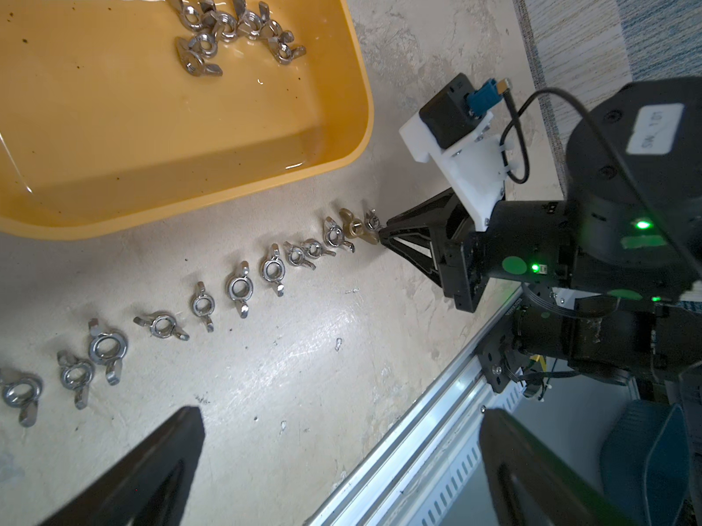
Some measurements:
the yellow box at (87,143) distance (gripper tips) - 22.6 cm
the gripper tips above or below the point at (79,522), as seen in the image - above
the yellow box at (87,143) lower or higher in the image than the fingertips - higher
